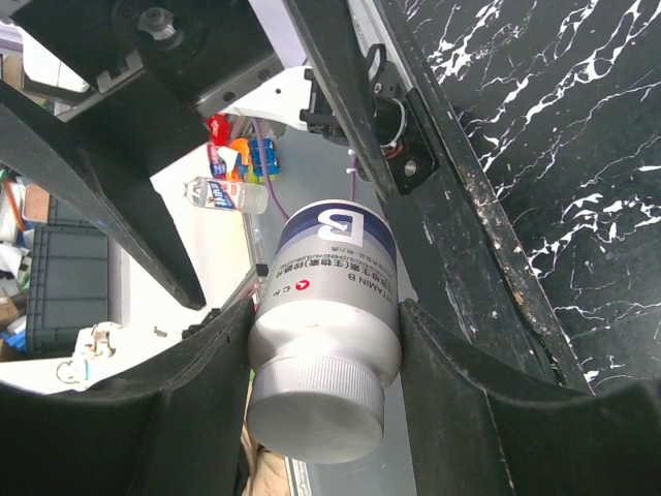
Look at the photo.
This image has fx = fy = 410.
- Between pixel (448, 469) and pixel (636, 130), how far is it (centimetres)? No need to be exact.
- I'd say 36 centimetres.
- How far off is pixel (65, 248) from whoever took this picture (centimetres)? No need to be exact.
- Approximately 216 centimetres.
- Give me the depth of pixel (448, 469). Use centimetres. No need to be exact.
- Its depth is about 8 centimetres.
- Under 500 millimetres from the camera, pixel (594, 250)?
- yes
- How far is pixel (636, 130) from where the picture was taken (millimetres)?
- About 325 millimetres.
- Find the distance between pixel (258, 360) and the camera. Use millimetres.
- It's about 121 millimetres away.
